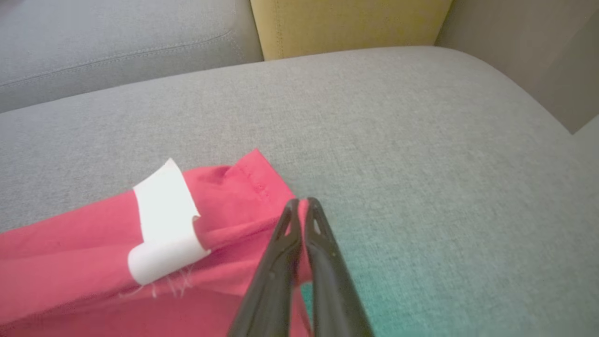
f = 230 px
What's the distance from my viewpoint to pixel (378, 192)? Reply in plain English.
Pixel (378, 192) lies at roughly 15.9 cm from the camera.

What's the distance from my viewpoint to pixel (549, 31)? Reply in plain English.
The picture puts pixel (549, 31) at a depth of 25.2 cm.

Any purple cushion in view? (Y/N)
N.

Where in the image do you see a grey back cushion, and how far from the camera (in centimetres)?
(116, 42), 35.9 cm

Which object lies further away from the lens, the mustard-yellow cushion at pixel (346, 23) or pixel (290, 137)? Reply in plain English.
Depth comparison of the mustard-yellow cushion at pixel (346, 23) and pixel (290, 137): the farther is the mustard-yellow cushion at pixel (346, 23).

